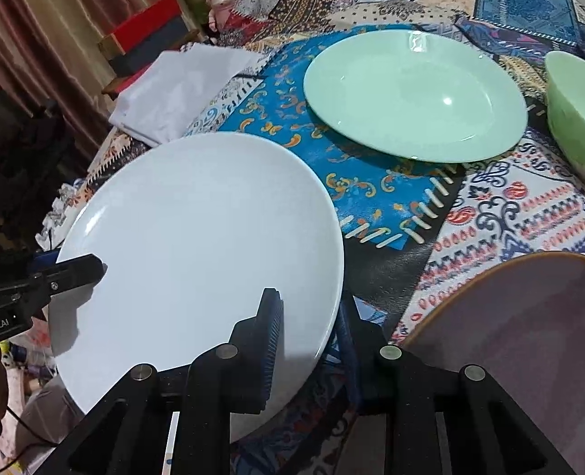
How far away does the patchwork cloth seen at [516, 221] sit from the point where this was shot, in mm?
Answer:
Estimated at 112 mm.
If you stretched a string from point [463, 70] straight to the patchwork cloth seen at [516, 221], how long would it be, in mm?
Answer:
It's about 166 mm.
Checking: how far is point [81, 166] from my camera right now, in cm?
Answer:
Somewhere near 122.4 cm.
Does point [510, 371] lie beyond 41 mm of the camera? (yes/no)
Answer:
Yes
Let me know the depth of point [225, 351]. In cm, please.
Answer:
Roughly 7.6 cm.
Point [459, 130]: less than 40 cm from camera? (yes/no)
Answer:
Yes
